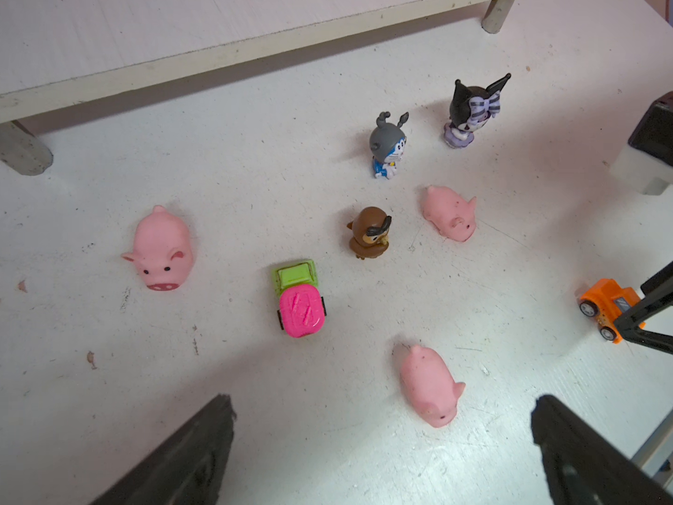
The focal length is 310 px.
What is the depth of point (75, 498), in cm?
16.2
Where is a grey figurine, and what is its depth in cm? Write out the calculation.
Position in the image: (387, 137)
Edges: (369, 143), (404, 146)
Size in the image = sqrt((404 - 369)^2 + (146 - 143)^2) = 35 px
True size ≈ 2.7 cm
Depth = focal length * true size / size in the image = 310 * 2.7 / 35 = 23.9 cm
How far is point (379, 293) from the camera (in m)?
0.234
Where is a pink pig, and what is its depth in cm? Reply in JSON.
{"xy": [161, 257], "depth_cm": 19.2}
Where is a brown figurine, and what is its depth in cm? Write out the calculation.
Position in the image: (369, 242)
Edges: (367, 207), (373, 257)
Size in the image = sqrt((373 - 367)^2 + (257 - 207)^2) = 50 px
True size ≈ 3.3 cm
Depth = focal length * true size / size in the image = 310 * 3.3 / 50 = 20.5 cm
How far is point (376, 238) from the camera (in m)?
0.212
